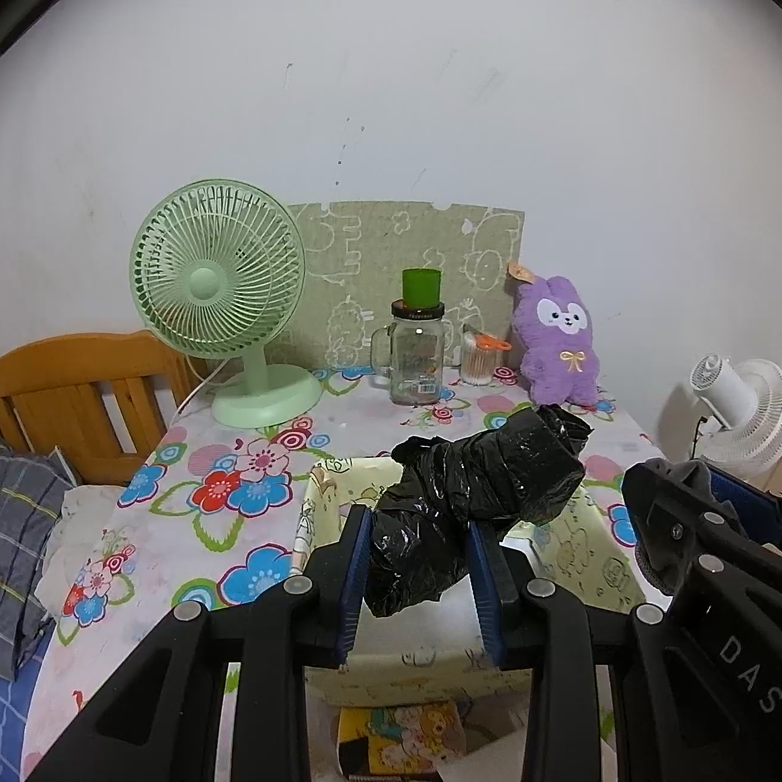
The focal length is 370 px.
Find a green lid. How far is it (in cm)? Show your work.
Location: (419, 283)
Edge pixels: (402, 288), (440, 288)
Apparent size = 440 − 402 = 38 px
Actual size ≈ 4.9 cm
Depth = focal length × actual size ÷ apparent size = 370 × 4.9 ÷ 38 = 47.7 cm
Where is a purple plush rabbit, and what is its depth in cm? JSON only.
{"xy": [550, 319], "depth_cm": 53.2}
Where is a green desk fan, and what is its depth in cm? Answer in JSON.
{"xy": [219, 254], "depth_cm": 31.6}
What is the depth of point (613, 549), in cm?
19.7
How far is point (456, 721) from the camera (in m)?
0.169
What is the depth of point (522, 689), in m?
0.193
